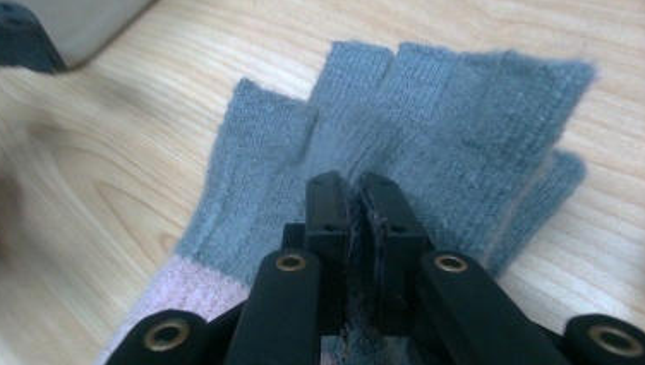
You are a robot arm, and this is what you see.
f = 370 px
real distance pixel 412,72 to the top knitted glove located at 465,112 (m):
0.020
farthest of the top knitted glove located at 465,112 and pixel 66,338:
pixel 66,338
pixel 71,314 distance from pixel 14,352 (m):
0.026
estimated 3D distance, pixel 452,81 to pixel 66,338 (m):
0.171
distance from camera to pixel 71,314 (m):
0.149
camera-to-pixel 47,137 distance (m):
0.195
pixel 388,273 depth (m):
0.075
